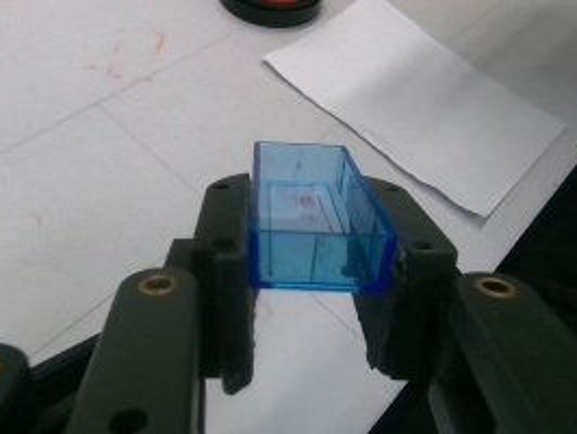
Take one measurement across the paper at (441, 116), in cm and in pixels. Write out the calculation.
True size: about 14.7 cm
Edge pixels: (315, 30), (521, 172)
Apparent size = sqrt((521 - 315)^2 + (172 - 30)^2) = 250 px
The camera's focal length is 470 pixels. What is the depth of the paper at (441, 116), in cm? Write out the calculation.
Distance = focal length * true size / apparent size = 470 * 14.7 / 250 = 27.6 cm
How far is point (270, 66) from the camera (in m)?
0.269
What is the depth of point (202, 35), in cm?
27.6
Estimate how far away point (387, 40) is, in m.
0.294
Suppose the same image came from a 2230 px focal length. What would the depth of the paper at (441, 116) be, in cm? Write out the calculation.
Distance = focal length * true size / apparent size = 2230 * 14.7 / 250 = 131.1 cm
